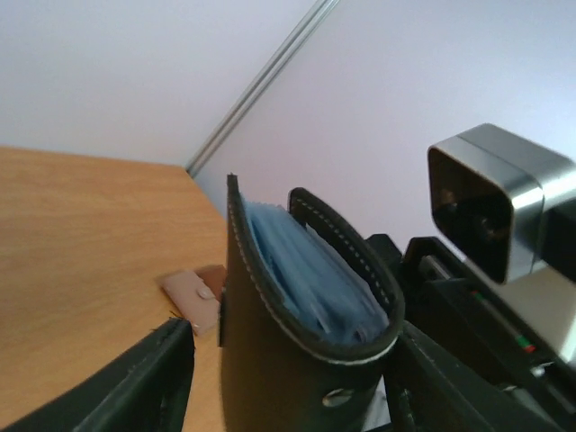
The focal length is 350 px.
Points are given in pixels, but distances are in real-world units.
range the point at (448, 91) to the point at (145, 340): 0.776 meters
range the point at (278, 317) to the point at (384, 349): 0.024 meters
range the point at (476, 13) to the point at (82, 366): 0.867 meters
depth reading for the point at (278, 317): 0.078 meters
